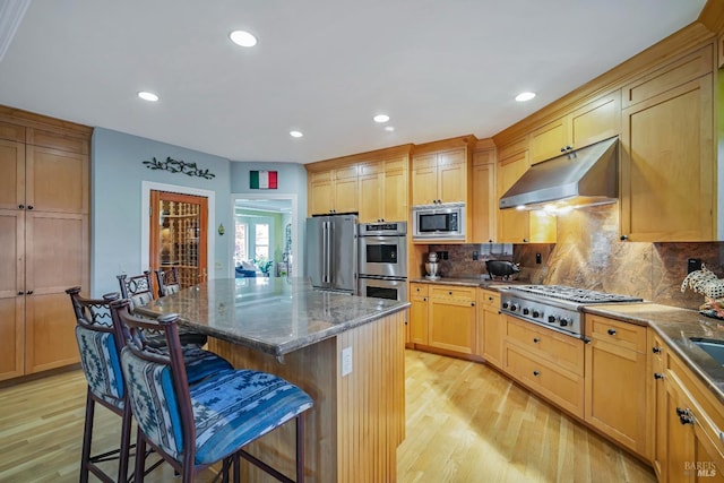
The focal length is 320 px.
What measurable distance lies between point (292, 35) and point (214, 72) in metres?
0.77

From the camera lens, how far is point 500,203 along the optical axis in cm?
314

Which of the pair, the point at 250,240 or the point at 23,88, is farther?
the point at 250,240

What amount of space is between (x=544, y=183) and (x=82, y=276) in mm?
4606

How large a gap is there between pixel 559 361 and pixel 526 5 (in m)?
2.34

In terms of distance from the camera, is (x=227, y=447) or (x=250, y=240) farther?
(x=250, y=240)

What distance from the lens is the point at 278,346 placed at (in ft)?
3.52

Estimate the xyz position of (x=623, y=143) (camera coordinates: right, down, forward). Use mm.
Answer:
(1810, -680, 2244)

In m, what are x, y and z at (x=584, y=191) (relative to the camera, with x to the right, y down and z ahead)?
(1.54, -0.34, 2.24)

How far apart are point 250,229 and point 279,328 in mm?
10022

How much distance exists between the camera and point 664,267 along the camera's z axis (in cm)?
227

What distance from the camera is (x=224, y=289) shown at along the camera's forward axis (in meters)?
2.60

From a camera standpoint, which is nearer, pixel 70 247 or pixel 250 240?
pixel 70 247

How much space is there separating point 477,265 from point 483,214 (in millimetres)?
688

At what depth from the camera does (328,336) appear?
126 cm

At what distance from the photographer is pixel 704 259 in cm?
208

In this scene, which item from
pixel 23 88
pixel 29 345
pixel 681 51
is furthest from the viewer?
pixel 29 345

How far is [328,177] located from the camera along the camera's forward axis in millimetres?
4793

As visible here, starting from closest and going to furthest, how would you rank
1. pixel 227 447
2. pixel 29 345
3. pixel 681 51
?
pixel 227 447, pixel 681 51, pixel 29 345

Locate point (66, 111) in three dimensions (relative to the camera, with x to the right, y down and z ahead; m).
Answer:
(-2.76, -1.21, 3.03)

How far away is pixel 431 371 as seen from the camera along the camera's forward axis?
11.1 ft

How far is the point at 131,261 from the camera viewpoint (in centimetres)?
367

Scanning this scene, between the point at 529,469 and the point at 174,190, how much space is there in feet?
14.6
